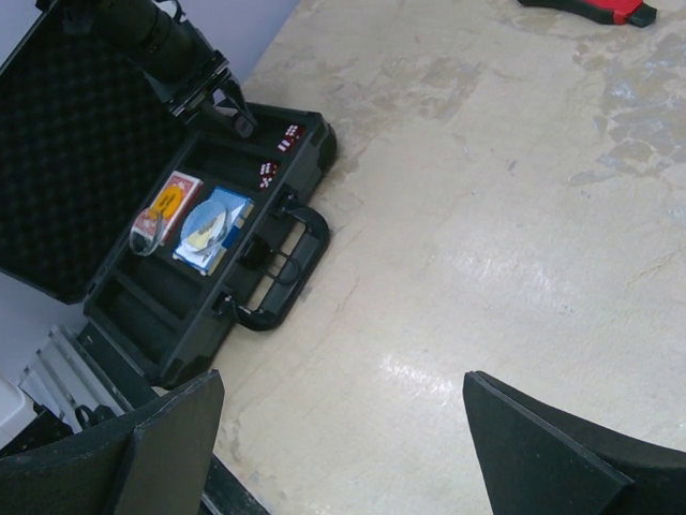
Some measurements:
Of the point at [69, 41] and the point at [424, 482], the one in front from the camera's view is the point at [424, 482].
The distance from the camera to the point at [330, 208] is 51.3 cm.
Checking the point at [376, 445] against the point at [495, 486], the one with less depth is the point at [495, 486].
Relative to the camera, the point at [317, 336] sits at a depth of 44.8 cm.
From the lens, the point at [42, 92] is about 55.4 cm away.
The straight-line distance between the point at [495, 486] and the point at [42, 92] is 64.3 cm.
